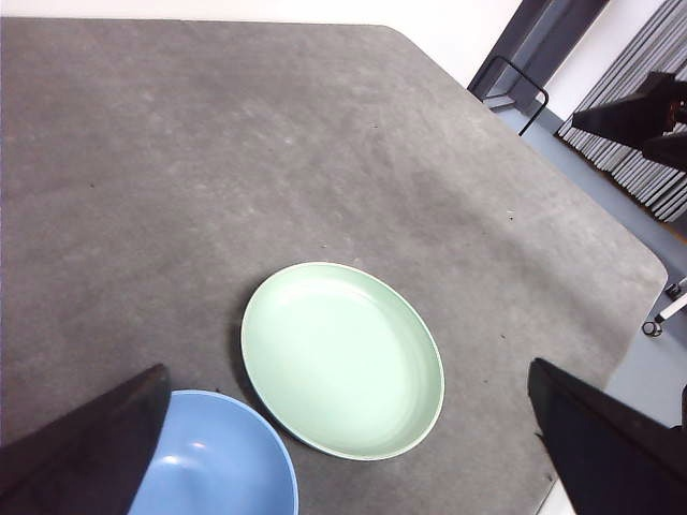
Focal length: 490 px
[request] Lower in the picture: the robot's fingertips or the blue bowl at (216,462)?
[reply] The blue bowl at (216,462)
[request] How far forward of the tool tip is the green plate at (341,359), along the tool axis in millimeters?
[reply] 294 mm
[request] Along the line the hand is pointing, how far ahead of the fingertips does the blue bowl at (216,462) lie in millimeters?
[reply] 174 mm
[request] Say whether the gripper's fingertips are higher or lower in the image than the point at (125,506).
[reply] Higher
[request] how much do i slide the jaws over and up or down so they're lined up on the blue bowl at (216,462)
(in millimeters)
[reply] 99 mm to the left, 192 mm down
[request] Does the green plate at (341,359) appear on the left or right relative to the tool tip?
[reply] Left
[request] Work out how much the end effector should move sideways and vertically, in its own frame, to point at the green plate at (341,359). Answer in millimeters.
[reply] 10 mm to the left, 181 mm down
